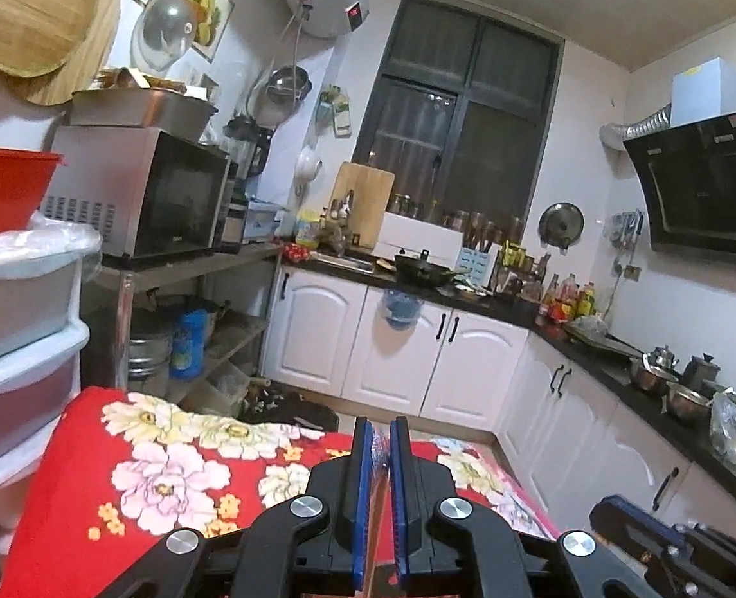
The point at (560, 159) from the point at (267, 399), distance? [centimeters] 223.3
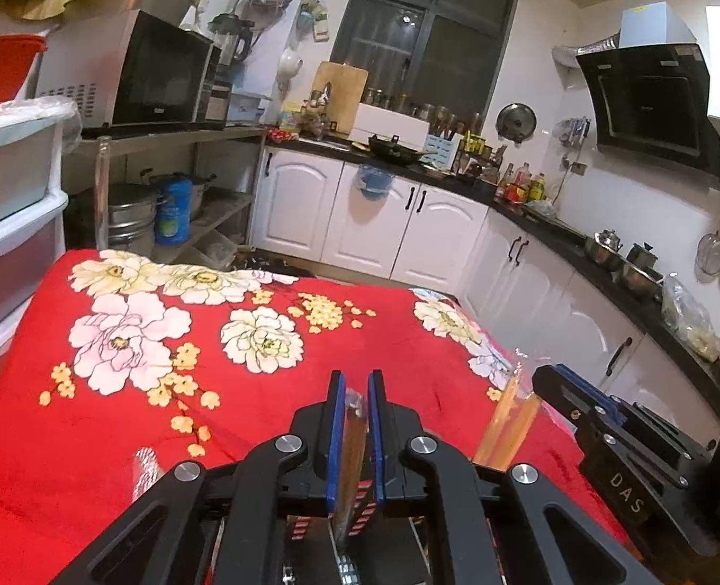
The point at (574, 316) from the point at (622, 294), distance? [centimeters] 23.1
